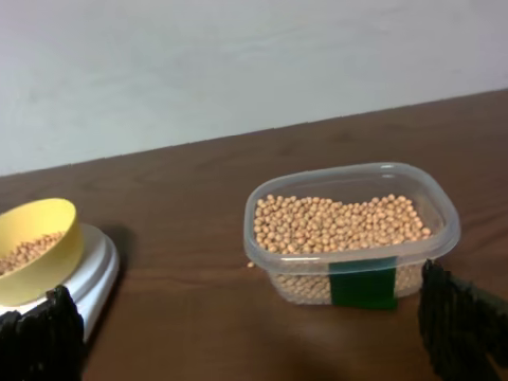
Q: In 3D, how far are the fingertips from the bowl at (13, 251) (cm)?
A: ~36.7 centimeters
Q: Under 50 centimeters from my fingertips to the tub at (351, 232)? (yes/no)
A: Yes
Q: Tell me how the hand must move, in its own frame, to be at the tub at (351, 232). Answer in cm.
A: Right by 9.7 centimeters, then down by 8.5 centimeters, then forward by 18.2 centimeters
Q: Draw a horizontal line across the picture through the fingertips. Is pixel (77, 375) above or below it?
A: Below
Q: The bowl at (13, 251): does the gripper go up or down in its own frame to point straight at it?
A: Down
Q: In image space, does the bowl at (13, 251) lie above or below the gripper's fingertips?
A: Above
